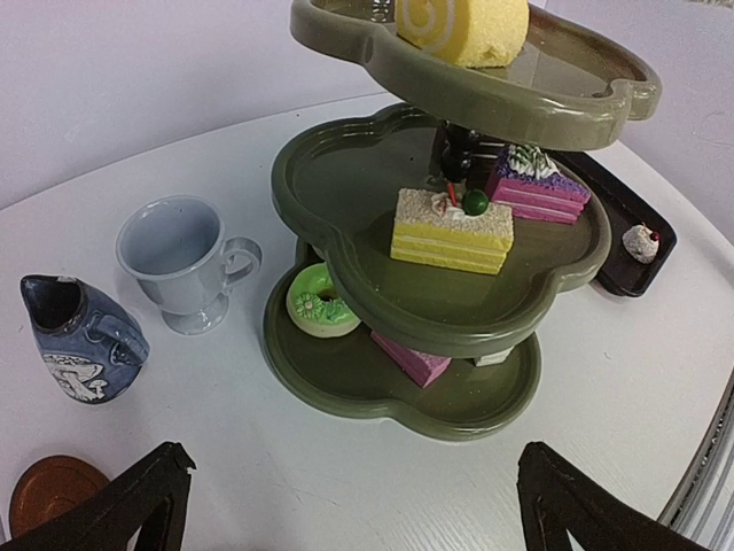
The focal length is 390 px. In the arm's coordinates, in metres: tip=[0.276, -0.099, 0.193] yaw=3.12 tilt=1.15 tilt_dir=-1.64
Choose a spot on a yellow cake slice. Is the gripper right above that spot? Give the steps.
Yellow cake slice: at (470, 243)
Spot straight below the gripper: (328, 519)
Gap right in the image ≈ 0.066 m
Gap up in the image ≈ 0.122 m
Image right, in the arm's axes = (cos(yaw), sin(yaw)) = (cos(3.12), sin(3.12)) = (-1.000, 0.022)
Image up, in the arm's axes = (-sin(yaw), cos(yaw)) = (-0.022, -1.000)
Move = gap right × image right + gap up × image up = 0.066 × (-1.000, 0.022) + 0.122 × (-0.022, -1.000) = (-0.069, -0.121) m
Goal = tip + move = (0.276, -0.099) + (-0.069, -0.121) = (0.207, -0.220) m
Distance to move = √((-0.069)² + (-0.121)²) = 0.139 m
Lined up (within 0.02 m)? 0.139 ≥ 0.02, so no
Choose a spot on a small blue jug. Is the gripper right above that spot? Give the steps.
Small blue jug: at (93, 344)
Spot straight below the gripper: (328, 519)
Gap right in the image ≈ -0.180 m
Gap up in the image ≈ 0.092 m
Image right, in the arm's axes = (cos(yaw), sin(yaw)) = (cos(3.12), sin(3.12)) = (-1.000, 0.022)
Image up, in the arm's axes = (-sin(yaw), cos(yaw)) = (-0.022, -1.000)
Move = gap right × image right + gap up × image up = -0.180 × (-1.000, 0.022) + 0.092 × (-0.022, -1.000) = (0.178, -0.096) m
Goal = tip + move = (0.276, -0.099) + (0.178, -0.096) = (0.454, -0.195) m
Distance to move = √(0.178² + (-0.096)²) = 0.202 m
Lined up (within 0.02 m)? 0.202 ≥ 0.02, so no
